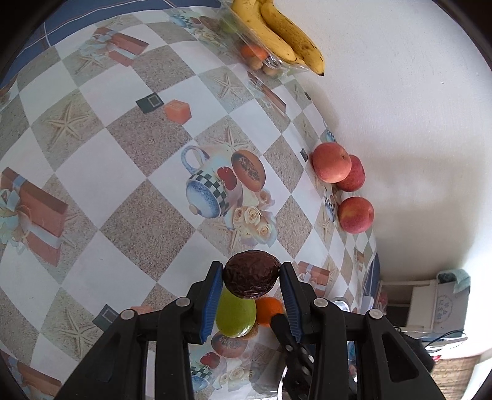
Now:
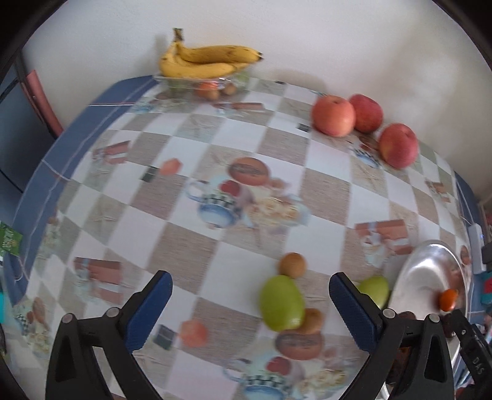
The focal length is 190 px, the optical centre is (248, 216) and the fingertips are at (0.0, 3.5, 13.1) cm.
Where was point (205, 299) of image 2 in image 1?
[163, 288]
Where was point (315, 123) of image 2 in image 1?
[315, 157]
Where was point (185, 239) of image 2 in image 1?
[160, 212]
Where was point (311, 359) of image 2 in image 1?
[234, 357]
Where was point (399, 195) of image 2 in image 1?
[335, 251]
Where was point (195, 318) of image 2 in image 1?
[147, 305]
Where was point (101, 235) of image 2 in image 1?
[51, 151]
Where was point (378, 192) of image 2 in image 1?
[325, 243]
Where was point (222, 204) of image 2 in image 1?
[213, 191]
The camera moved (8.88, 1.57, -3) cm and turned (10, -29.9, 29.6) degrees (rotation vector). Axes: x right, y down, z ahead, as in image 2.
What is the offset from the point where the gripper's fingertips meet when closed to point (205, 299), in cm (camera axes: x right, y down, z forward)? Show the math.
Same point in image 1: (163, 288)
Lens distortion: noticeable, but triangulation still works here
Corrected for the turn = (163, 288) rotated by (-10, 29.9, -29.6) degrees = (318, 334)
Disparity in x = 318 − 205 = 113 px
Pixels from centre = 318 − 248 = 70 px
Depth = (focal length × move right − pixels from centre × move ahead) ÷ disparity = (190 × 8.88 − 70 × (-3)) ÷ 113 = (1687.2 − (-210)) ÷ 113 = 1897.2 ÷ 113 = 16.8 cm
Right of the camera ≈ -4.2 cm
Down from the camera ≈ 8.1 cm
Offset = (right, down, depth) − fingertips = (-4.2, 8.1, 16.8) − (0.0, 3.5, 13.1) = (-4.2, 4.6, 3.7) cm
If I closed now, would that point be between the fingertips? no
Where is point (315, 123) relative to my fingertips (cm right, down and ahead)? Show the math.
Same point in image 1: (315, 157)
Lens distortion: too large to triangulate
Estimated depth ≈ 26.0 cm
Right of the camera ≈ 10.6 cm
Down from the camera ≈ -14.8 cm
Offset = (right, down, depth) − fingertips = (10.6, -14.8, 26.0) − (0.0, 3.5, 13.1) = (10.6, -18.3, 12.9) cm
If I closed now, would that point be between the fingertips? no
